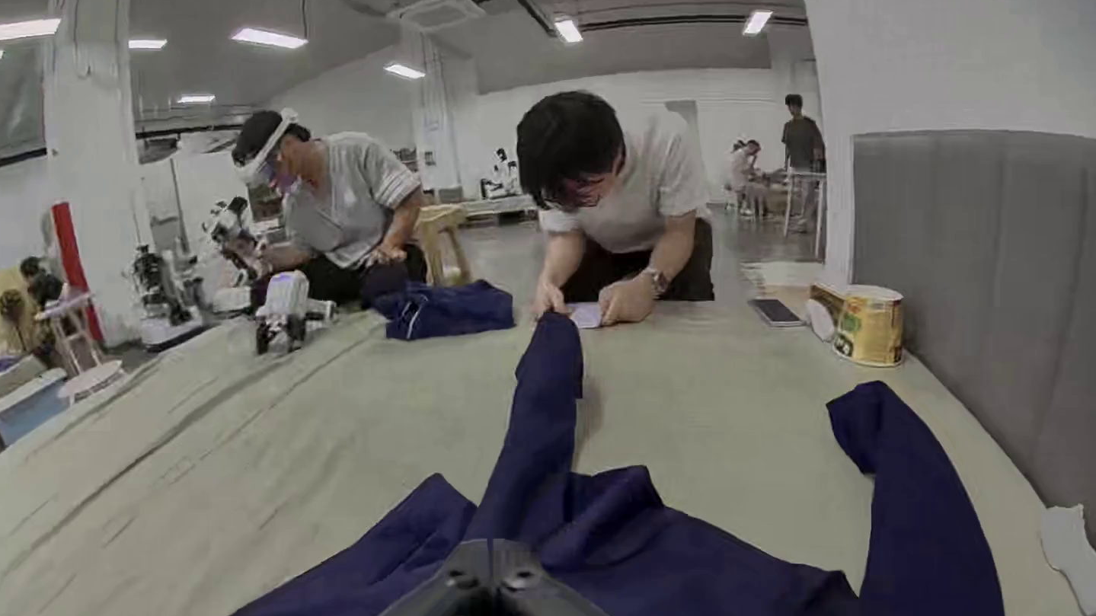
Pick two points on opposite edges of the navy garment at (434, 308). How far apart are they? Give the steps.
Actual span ≈ 27.9 cm
Opposite edges: (383, 314), (511, 300)
Apparent span = √((511 - 383)² + (314 - 300)²) = 129 px
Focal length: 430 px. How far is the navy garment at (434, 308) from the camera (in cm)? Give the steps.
Depth = focal length · actual span / apparent span = 430 · 27.9 / 129 = 93.0 cm
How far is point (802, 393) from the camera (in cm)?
49.0
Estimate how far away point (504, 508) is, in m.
0.34
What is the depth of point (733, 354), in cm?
63.0
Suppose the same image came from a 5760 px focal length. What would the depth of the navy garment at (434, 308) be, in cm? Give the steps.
Depth = focal length · actual span / apparent span = 5760 · 27.9 / 129 = 1245.8 cm
